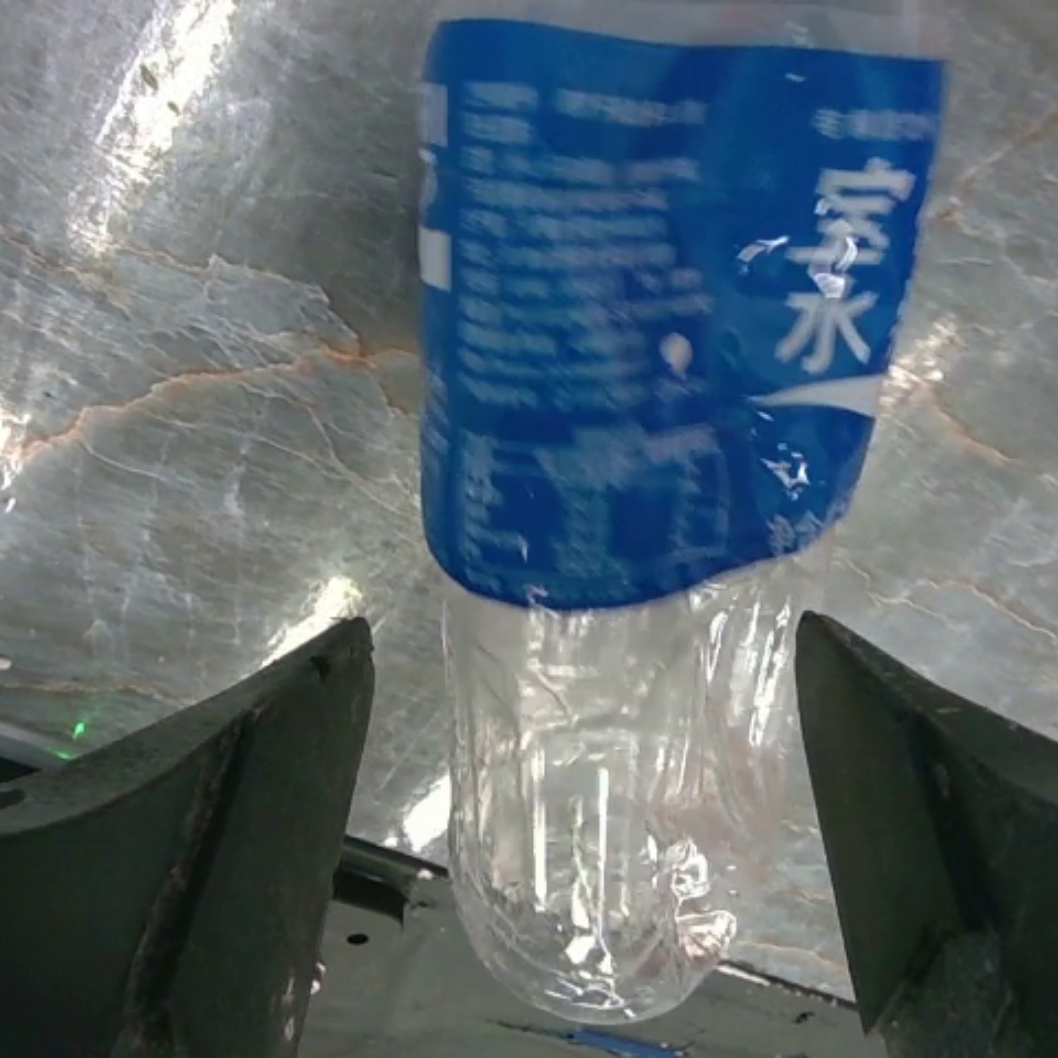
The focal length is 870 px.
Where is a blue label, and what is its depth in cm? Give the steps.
Pixel: (671, 232)
Edge pixels: (636, 603), (686, 47)
Size in the image = √((686 - 636)² + (603 - 47)²) = 558 px
Actual size ≈ 5.9 cm
Depth = focal length · actual size / size in the image = 870 · 5.9 / 558 = 9.2 cm
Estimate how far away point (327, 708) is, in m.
0.12
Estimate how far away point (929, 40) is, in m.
0.13
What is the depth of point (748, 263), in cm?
9.7
